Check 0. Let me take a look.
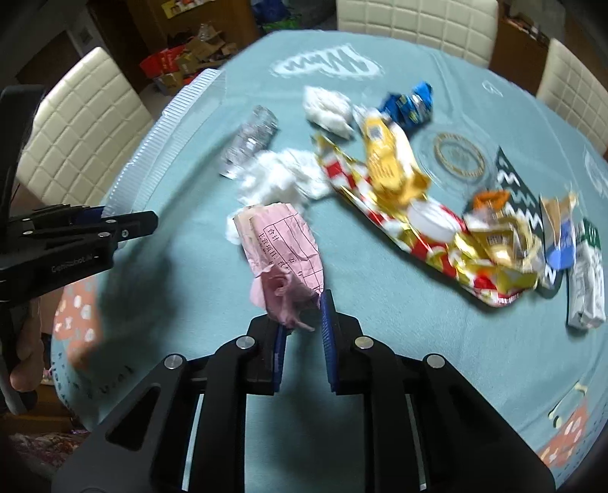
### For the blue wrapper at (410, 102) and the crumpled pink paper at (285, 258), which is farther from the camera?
the blue wrapper

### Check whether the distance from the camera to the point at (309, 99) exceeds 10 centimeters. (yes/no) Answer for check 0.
yes

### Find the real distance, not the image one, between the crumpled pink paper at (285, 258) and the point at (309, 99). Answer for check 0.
17.0 centimeters

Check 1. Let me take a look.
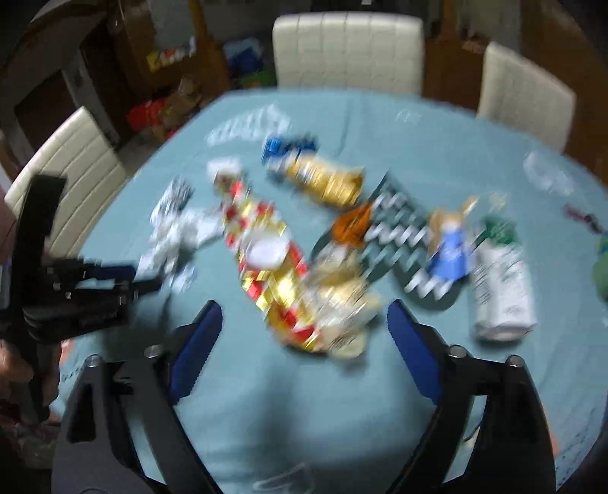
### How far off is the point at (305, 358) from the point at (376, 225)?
14.5 centimeters

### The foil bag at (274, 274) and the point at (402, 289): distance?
11.1 centimeters

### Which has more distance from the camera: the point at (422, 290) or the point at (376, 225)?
the point at (376, 225)

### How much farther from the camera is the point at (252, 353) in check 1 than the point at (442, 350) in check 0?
4.7 centimeters

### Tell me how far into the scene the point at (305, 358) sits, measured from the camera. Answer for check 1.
16.6 centimeters

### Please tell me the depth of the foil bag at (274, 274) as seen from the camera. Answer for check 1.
19.2 centimeters

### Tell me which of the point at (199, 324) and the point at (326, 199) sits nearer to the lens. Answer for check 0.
the point at (199, 324)

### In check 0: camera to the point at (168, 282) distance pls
16.8 centimeters

